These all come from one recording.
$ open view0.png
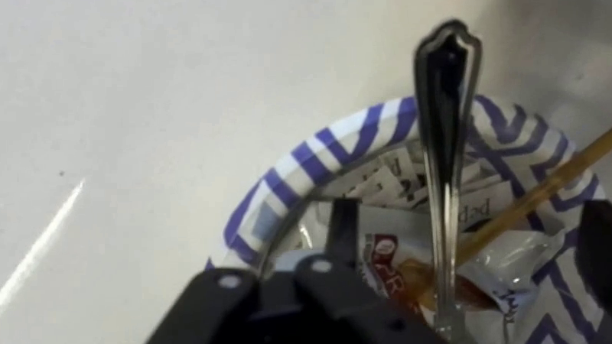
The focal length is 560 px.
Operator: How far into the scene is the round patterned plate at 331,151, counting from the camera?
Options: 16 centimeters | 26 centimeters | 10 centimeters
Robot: 16 centimeters
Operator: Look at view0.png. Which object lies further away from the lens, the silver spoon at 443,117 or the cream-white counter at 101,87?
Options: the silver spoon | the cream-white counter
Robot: the cream-white counter
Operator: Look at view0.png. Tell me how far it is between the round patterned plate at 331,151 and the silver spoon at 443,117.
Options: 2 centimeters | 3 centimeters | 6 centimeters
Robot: 3 centimeters
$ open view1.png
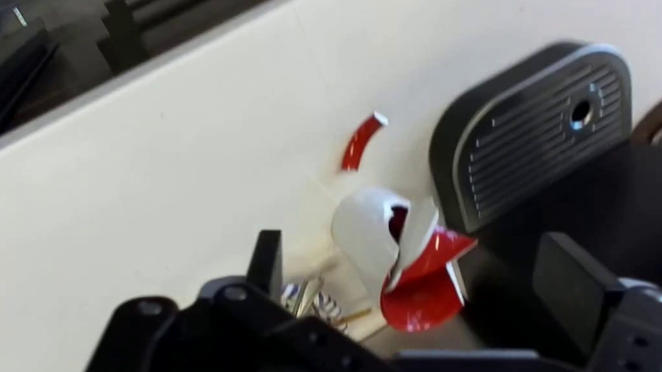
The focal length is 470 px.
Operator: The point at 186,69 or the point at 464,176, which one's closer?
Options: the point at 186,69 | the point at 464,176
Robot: the point at 186,69
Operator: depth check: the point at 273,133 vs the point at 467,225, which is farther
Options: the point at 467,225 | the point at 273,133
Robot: the point at 467,225
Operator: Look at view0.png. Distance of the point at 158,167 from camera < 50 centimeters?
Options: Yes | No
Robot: Yes
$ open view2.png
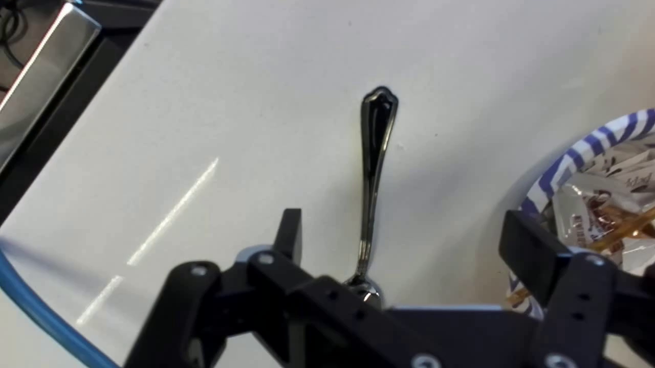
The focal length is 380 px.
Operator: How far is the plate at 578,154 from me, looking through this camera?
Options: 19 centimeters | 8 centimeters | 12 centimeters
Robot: 19 centimeters
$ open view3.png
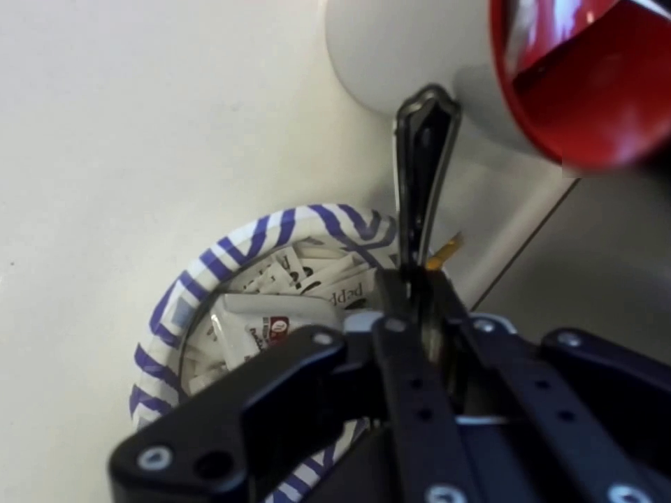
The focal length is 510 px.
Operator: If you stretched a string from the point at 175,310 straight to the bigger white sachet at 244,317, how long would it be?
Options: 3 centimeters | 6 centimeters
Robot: 3 centimeters
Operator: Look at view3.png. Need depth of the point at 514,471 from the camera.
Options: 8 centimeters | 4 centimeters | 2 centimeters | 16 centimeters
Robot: 8 centimeters
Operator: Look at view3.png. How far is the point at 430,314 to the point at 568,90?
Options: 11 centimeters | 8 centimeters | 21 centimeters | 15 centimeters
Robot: 8 centimeters
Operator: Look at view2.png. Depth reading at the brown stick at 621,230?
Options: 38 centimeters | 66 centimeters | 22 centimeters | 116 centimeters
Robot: 22 centimeters
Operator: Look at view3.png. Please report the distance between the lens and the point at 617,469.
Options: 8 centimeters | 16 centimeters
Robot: 8 centimeters
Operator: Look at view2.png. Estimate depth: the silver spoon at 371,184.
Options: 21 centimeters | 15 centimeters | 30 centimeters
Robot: 21 centimeters
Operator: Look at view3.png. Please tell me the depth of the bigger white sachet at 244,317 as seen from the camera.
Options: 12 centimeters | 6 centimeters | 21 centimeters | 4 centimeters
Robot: 21 centimeters
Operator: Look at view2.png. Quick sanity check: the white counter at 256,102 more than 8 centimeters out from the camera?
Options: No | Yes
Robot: Yes
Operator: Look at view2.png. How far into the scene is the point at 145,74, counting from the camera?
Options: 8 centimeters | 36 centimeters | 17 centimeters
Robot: 17 centimeters
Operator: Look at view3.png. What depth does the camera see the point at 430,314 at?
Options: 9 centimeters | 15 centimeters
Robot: 15 centimeters
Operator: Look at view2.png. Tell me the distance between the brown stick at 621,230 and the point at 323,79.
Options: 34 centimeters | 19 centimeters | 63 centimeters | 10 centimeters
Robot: 19 centimeters
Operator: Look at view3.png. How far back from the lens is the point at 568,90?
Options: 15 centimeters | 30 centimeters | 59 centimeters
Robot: 15 centimeters
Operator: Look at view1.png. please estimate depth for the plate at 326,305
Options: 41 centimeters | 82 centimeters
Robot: 41 centimeters
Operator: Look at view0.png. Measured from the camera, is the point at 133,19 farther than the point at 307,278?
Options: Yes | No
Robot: Yes
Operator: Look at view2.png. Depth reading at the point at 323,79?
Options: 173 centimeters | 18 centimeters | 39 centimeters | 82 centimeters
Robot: 18 centimeters
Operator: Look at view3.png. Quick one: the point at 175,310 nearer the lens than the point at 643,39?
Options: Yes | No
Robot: No
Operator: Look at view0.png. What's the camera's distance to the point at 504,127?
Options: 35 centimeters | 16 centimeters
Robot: 16 centimeters
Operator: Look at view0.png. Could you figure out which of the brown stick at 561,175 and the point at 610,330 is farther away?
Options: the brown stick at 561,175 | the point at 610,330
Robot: the point at 610,330
